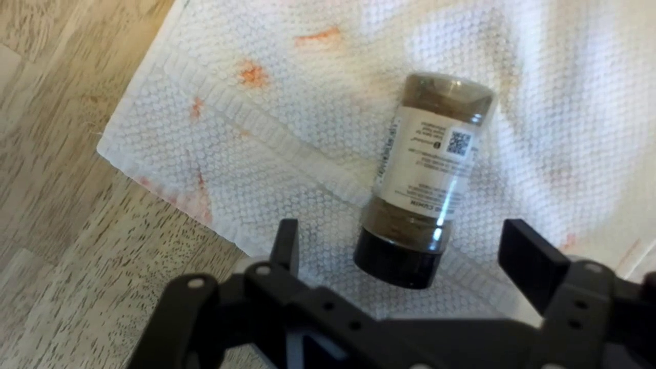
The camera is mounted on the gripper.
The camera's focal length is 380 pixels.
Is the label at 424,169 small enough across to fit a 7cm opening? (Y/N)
Y
